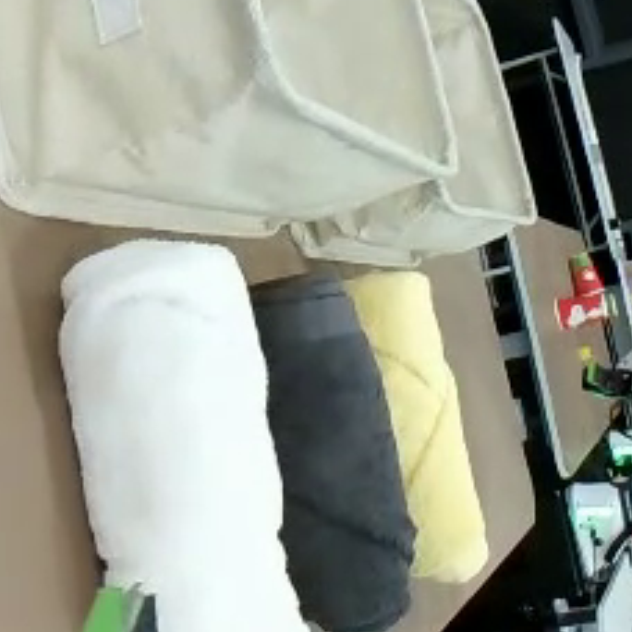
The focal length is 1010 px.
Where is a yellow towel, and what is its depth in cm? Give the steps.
Pixel: (392, 303)
Opposite edges: (386, 273), (458, 581)
Size in pixels = sqrt((458 - 386)^2 + (581 - 273)^2) = 316 px
Real size: about 22.0 cm
Depth = focal length * real size / size in pixels = 1010 * 22.0 / 316 = 70.3 cm
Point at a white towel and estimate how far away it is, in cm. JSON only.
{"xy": [164, 367], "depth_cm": 38.7}
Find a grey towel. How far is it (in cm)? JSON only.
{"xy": [350, 530], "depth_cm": 53.7}
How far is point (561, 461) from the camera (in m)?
2.189
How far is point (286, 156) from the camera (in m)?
0.447
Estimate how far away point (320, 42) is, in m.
0.645
